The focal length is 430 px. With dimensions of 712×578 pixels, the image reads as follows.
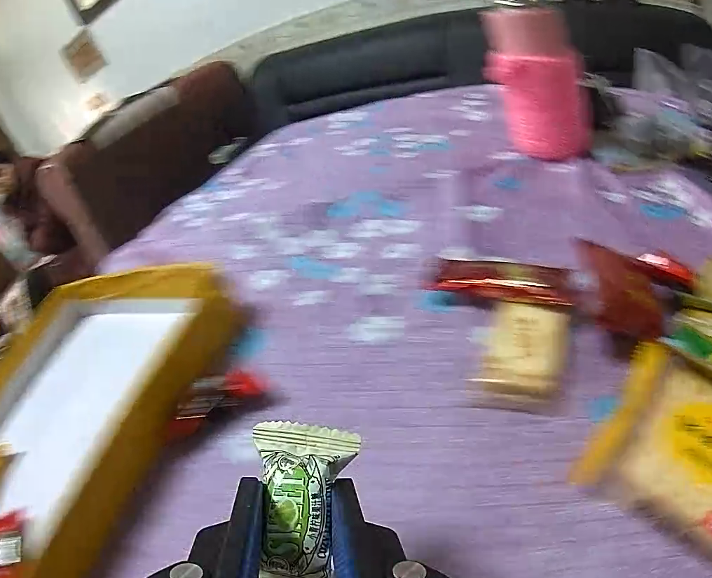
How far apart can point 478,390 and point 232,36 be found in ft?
6.562

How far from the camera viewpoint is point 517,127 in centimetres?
37.8

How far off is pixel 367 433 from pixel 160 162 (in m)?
1.494

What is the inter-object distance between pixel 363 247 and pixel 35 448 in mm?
299

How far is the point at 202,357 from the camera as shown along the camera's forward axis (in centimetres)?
25.6

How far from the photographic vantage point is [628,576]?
10.9 centimetres

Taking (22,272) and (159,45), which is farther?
(22,272)

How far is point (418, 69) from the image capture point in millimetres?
1304

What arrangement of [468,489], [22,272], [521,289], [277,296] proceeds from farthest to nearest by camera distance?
[22,272], [277,296], [521,289], [468,489]

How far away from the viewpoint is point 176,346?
0.235 meters

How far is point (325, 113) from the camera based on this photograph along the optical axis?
1490 millimetres

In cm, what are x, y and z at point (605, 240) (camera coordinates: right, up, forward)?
(16.8, 4.0, 25.6)

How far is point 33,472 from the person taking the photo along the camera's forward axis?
0.226 meters

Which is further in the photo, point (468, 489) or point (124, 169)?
point (124, 169)

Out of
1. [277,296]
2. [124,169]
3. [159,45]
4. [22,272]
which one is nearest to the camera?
[277,296]

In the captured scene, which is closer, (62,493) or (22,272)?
(62,493)

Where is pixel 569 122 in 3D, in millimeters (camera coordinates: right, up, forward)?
(196, 160, 340)

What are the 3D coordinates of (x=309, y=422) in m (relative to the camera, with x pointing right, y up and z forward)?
(-0.023, -0.067, 0.210)

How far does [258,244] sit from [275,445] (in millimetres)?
268

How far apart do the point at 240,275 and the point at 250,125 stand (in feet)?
5.000

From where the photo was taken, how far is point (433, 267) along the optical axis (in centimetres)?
28.0

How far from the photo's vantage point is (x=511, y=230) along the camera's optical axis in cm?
28.9

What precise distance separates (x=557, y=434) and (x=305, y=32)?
6.026ft
